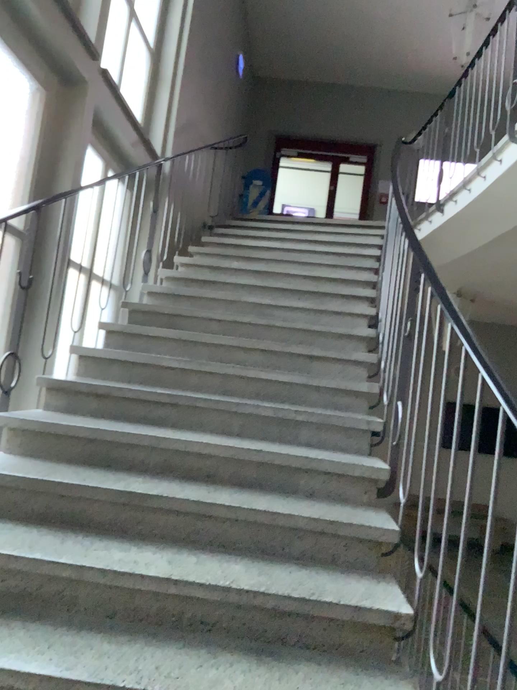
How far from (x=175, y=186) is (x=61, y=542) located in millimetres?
3439

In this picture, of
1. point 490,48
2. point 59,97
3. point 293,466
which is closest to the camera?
point 293,466

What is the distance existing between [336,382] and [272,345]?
0.52m

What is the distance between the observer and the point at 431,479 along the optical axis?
174 cm

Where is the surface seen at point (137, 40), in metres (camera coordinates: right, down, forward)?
(-0.92, -2.26, 4.40)

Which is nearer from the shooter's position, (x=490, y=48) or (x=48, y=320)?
(x=48, y=320)

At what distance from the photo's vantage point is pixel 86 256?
326 cm

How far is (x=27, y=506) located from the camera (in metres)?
2.02

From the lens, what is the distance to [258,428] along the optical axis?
2584 millimetres

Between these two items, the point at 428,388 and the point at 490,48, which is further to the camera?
the point at 490,48

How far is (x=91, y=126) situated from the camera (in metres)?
3.77

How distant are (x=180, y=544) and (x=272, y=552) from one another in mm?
313

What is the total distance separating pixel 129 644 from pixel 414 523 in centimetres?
94

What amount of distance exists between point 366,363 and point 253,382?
69 cm

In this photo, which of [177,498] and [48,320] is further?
[48,320]

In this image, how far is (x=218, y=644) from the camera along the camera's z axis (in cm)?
163

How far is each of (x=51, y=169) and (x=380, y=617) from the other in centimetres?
291

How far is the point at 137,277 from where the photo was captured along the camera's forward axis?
13.0 ft

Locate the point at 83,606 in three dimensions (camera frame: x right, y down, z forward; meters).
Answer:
(-0.51, 0.79, 1.70)

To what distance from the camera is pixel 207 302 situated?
3.87m

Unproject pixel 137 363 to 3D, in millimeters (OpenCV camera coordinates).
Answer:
(-633, 139, 3041)

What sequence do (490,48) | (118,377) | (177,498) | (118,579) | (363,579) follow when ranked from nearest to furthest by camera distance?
1. (118,579)
2. (363,579)
3. (177,498)
4. (118,377)
5. (490,48)

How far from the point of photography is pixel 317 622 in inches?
66.4
